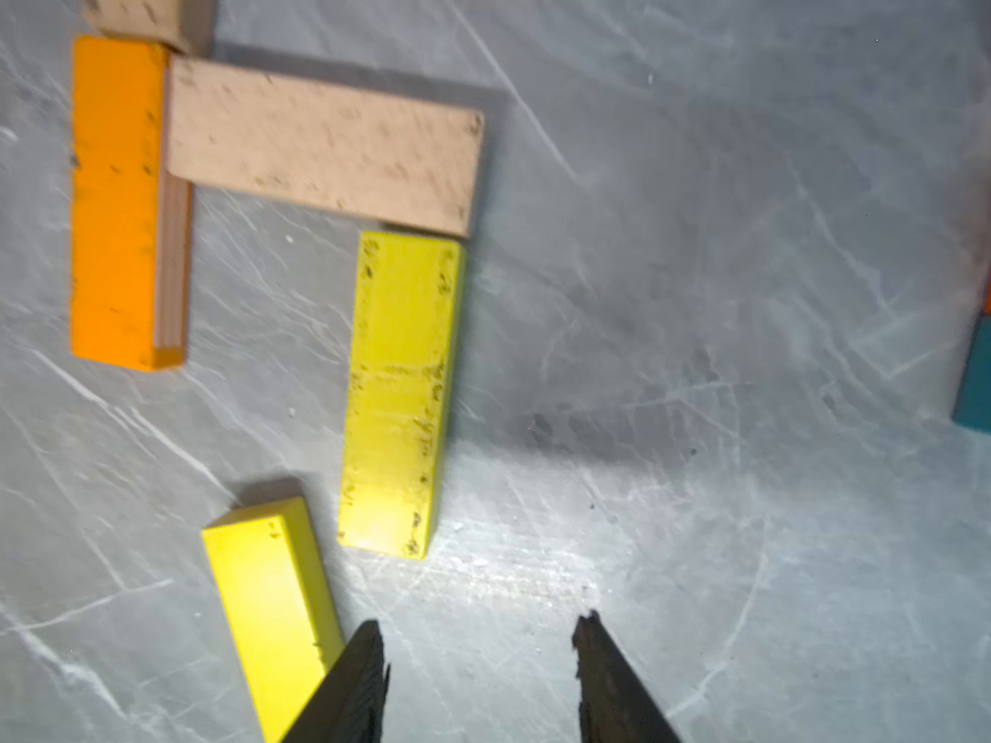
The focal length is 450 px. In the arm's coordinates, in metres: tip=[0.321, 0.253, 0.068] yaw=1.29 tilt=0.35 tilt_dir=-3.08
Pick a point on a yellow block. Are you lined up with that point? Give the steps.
Yellow block: pixel (409, 267)
Spot straight below the gripper: (504, 530)
Gap right in the image ~ -0.025 m
Gap up in the image ~ 0.077 m
Image right, in the arm's axes = (cos(yaw), sin(yaw)) = (cos(1.29), sin(1.29)) = (0.277, 0.961)
Image up, in the arm's axes = (-sin(yaw), cos(yaw)) = (-0.961, 0.277)
Move = gap right * image right + gap up * image up = -0.025 * (0.277, 0.961) + 0.077 * (-0.961, 0.277) = (-0.081, -0.003) m
Target = tip + move = (0.321, 0.253) + (-0.081, -0.003) = (0.240, 0.250) m
Distance to move = sqrt((-0.081)**2 + (-0.003)**2) = 0.081 m
Lined up (within 0.02 m)? 0.081 >= 0.02, so no
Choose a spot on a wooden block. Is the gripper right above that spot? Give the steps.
Wooden block: pixel (351, 151)
Spot straight below the gripper: (504, 530)
Gap right in the image ~ -0.041 m
Gap up in the image ~ 0.106 m
Image right, in the arm's axes = (cos(yaw), sin(yaw)) = (cos(1.29), sin(1.29)) = (0.277, 0.961)
Image up, in the arm's axes = (-sin(yaw), cos(yaw)) = (-0.961, 0.277)
Move = gap right * image right + gap up * image up = -0.041 * (0.277, 0.961) + 0.106 * (-0.961, 0.277) = (-0.113, -0.010) m
Target = tip + move = (0.321, 0.253) + (-0.113, -0.010) = (0.208, 0.243) m
Distance to move = sqrt((-0.113)**2 + (-0.010)**2) = 0.113 m
Lined up (within 0.02 m)? 0.113 >= 0.02, so no
